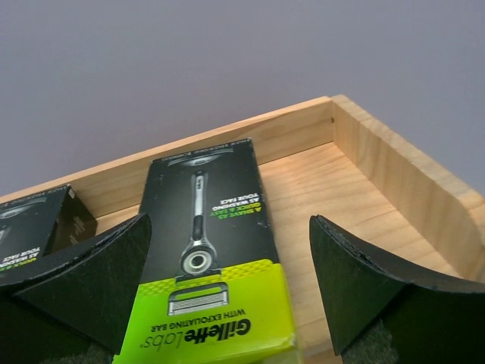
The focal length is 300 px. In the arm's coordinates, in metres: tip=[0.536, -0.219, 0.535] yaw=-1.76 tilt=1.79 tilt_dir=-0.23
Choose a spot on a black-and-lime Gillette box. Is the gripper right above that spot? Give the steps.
Black-and-lime Gillette box: at (213, 303)
Going straight down, the gripper lands at: (244, 265)
Error right in the image ≈ -0.017 m
Error up in the image ≈ -0.021 m
Image right, in the arm's axes = (cos(yaw), sin(yaw)) = (cos(-1.76), sin(-1.76)) = (-0.188, -0.982)
Image up, in the arm's axes = (-sin(yaw), cos(yaw)) = (0.982, -0.188)
Move = error right * image right + error up * image up = -0.017 * (-0.188, -0.982) + (-0.021) * (0.982, -0.188) = (-0.017, 0.021) m
New position = tip + move = (0.536, -0.219) + (-0.017, 0.021) = (0.519, -0.198) m
Length of the move = sqrt((-0.017)^2 + 0.021^2) = 0.027 m
Lined up (within 0.02 m)? 0.027 >= 0.02, so no
